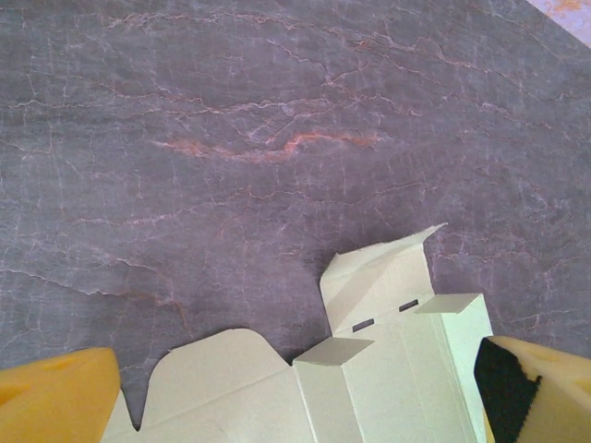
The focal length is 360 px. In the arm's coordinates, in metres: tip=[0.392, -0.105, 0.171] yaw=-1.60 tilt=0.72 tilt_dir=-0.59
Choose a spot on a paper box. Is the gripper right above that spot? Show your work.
Paper box: at (391, 378)
Where the gripper would land: (196, 308)
Offset right in the picture ≈ 0.121 m
Offset up in the picture ≈ -0.049 m
Picture right, in the arm's axes = (cos(yaw), sin(yaw)) = (cos(-1.60), sin(-1.60)) = (-0.029, -1.000)
Picture up, in the arm's axes = (-sin(yaw), cos(yaw)) = (1.000, -0.029)
Move = offset right × picture right + offset up × picture up = 0.121 × (-0.029, -1.000) + (-0.049) × (1.000, -0.029) = (-0.053, -0.120) m
Target = tip + move = (0.392, -0.105) + (-0.053, -0.120) = (0.339, -0.225) m
Distance to move = √((-0.053)² + (-0.120)²) = 0.131 m
Lined up (within 0.02 m)? 0.131 ≥ 0.02, so no
